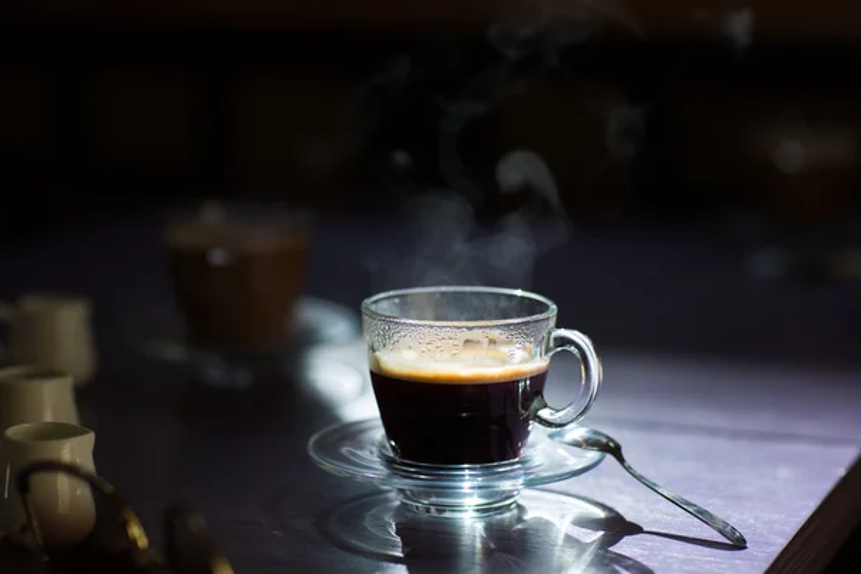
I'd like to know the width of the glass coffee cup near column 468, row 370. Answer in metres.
0.097
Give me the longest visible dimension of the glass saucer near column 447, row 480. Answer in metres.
0.118
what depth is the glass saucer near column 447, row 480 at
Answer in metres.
0.834
